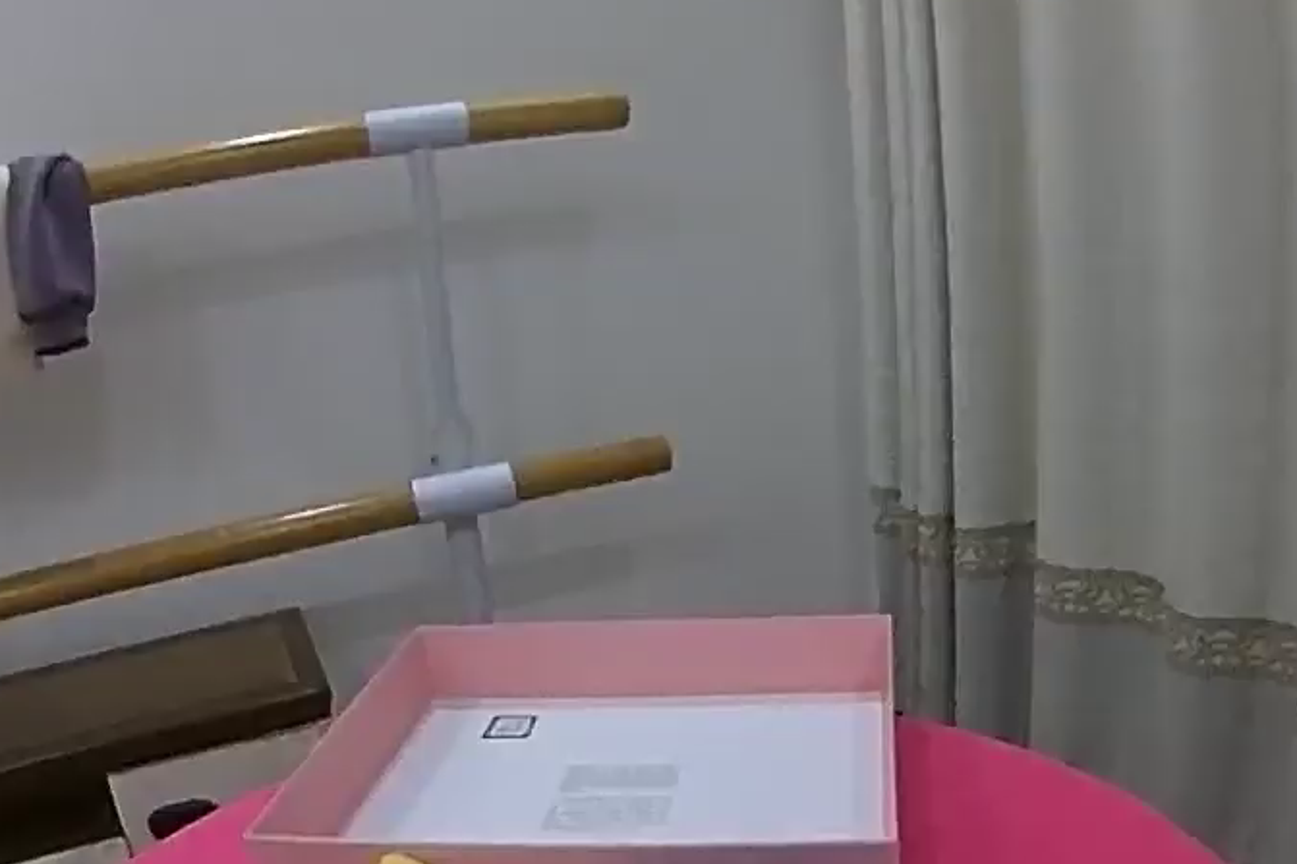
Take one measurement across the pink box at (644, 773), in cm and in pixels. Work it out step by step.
Physical size ≈ 29.8 cm
Endpoints: (296, 773), (893, 773)
Size in the image = 893 - 296 = 597 px
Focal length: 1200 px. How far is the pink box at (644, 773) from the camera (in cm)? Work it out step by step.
Distance from the camera = focal length * physical size / size in the image = 1200 * 29.8 / 597 = 59.9 cm
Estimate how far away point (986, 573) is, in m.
1.72
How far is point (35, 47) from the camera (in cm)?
130.3
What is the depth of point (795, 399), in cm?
203.8
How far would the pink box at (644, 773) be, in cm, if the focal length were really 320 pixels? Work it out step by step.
Distance from the camera = focal length * physical size / size in the image = 320 * 29.8 / 597 = 16.0 cm
